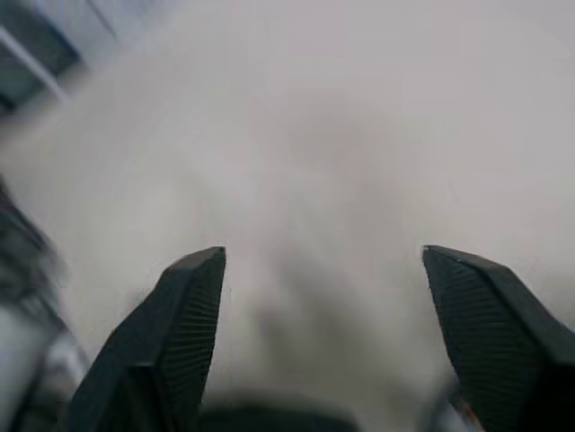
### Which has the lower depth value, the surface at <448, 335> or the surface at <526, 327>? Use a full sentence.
The surface at <448, 335> and the surface at <526, 327> differ in depth, and the closer of them is the surface at <526, 327>.

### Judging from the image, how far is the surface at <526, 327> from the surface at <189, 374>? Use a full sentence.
Taking depth into account, the surface at <526, 327> and the surface at <189, 374> are 62 mm apart.

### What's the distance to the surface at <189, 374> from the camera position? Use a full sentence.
The camera sees the surface at <189, 374> at a depth of 68 mm.

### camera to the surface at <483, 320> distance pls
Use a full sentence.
The camera is separated from the surface at <483, 320> by 71 mm.

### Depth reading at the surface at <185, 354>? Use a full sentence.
Seen from the camera, the surface at <185, 354> lies at a depth of 67 mm.

